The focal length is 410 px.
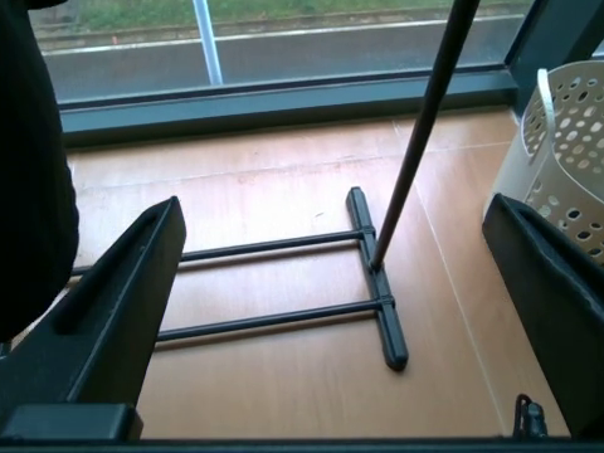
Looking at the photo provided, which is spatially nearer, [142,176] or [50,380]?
[50,380]

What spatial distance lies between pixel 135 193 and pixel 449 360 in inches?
30.52

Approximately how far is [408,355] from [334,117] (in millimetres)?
623

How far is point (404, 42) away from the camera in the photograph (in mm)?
1010

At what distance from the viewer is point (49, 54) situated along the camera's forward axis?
0.923 metres

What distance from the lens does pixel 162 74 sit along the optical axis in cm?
99.6

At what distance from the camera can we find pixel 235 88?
1046mm

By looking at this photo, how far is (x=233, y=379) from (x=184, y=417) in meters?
0.102

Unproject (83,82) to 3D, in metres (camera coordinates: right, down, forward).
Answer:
(-0.526, -0.347, 0.985)

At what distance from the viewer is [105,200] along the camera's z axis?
3.131 ft

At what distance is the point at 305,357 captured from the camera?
767 millimetres

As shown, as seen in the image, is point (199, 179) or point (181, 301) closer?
point (181, 301)

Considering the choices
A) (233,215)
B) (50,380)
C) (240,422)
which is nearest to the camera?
(50,380)

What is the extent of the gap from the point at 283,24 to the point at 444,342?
77.0 centimetres

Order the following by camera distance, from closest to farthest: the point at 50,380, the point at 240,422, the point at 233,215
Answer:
the point at 50,380 → the point at 240,422 → the point at 233,215

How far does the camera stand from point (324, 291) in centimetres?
83.5

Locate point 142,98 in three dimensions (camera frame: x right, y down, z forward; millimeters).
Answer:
(-401, -322, 1031)

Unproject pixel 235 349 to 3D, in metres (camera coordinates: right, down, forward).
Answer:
(-0.125, 0.231, 0.774)

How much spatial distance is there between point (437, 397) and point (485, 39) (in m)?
0.873

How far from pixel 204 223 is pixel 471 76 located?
805 millimetres

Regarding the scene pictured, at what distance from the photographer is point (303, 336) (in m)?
0.787

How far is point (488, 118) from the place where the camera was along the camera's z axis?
1103 mm

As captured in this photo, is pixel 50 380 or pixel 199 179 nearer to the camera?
pixel 50 380
